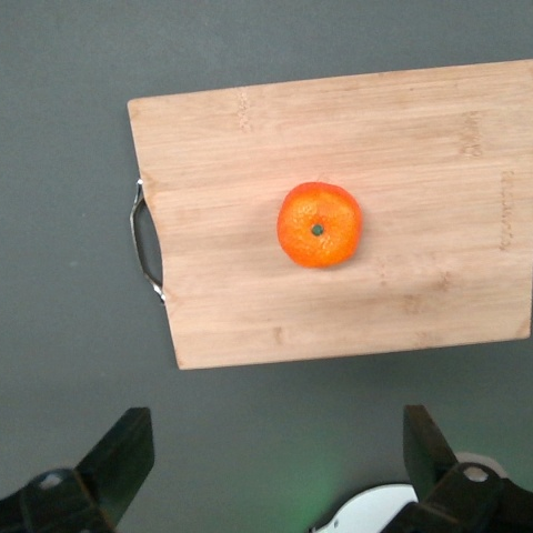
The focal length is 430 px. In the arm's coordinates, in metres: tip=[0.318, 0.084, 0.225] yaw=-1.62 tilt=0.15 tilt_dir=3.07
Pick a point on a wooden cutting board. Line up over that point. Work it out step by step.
Wooden cutting board: at (434, 147)
Spot straight below the gripper: (295, 280)
Offset right in the image ≈ 0.118 m
Offset up in the image ≈ 0.112 m
Image right, in the arm's axes = (cos(yaw), sin(yaw)) = (cos(-1.62), sin(-1.62)) = (-0.049, -0.999)
Image up, in the arm's axes = (-sin(yaw), cos(yaw)) = (0.999, -0.049)
Move = offset right × image right + offset up × image up = 0.118 × (-0.049, -0.999) + 0.112 × (0.999, -0.049) = (0.106, -0.123) m
New position = tip + move = (0.318, 0.084) + (0.106, -0.123) = (0.424, -0.039) m
Distance to move = √(0.106² + (-0.123)²) = 0.162 m
Already lined up (within 0.02 m)? 0.162 ≥ 0.02, so no
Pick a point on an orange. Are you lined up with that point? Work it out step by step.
Orange: at (319, 227)
Spot straight below the gripper: (295, 280)
Offset right in the image ≈ 0.020 m
Offset up in the image ≈ 0.056 m
Image right, in the arm's axes = (cos(yaw), sin(yaw)) = (cos(-1.62), sin(-1.62)) = (-0.049, -0.999)
Image up, in the arm's axes = (-sin(yaw), cos(yaw)) = (0.999, -0.049)
Move = offset right × image right + offset up × image up = 0.020 × (-0.049, -0.999) + 0.056 × (0.999, -0.049) = (0.055, -0.023) m
New position = tip + move = (0.318, 0.084) + (0.055, -0.023) = (0.373, 0.061) m
Distance to move = √(0.055² + (-0.023)²) = 0.060 m
Lined up (within 0.02 m)? 0.060 ≥ 0.02, so no
